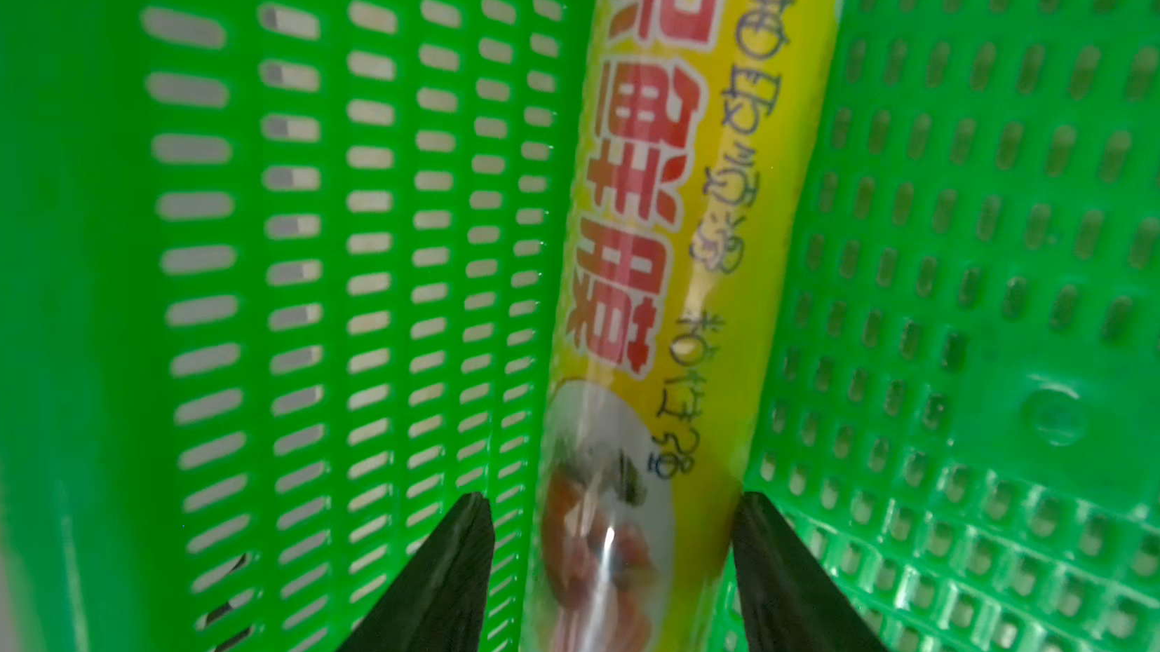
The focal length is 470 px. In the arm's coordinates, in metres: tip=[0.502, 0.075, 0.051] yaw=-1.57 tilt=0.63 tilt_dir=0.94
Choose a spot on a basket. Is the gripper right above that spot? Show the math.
Basket: pixel (1018, 218)
Where the gripper would land: (605, 521)
Error right in the image ~ 0.065 m
Error up in the image ~ 0.058 m
Image right, in the arm's axes = (cos(yaw), sin(yaw)) = (cos(-1.57), sin(-1.57)) = (0.001, -1.000)
Image up, in the arm's axes = (-sin(yaw), cos(yaw)) = (1.000, 0.001)
Move = error right * image right + error up * image up = 0.065 * (0.001, -1.000) + 0.058 * (1.000, 0.001) = (0.058, -0.065) m
Goal = tip + move = (0.502, 0.075) + (0.058, -0.065) = (0.560, 0.010) m
Length of the move = sqrt(0.058**2 + (-0.065)**2) = 0.087 m
Lined up (within 0.02 m)? 0.087 >= 0.02, so no
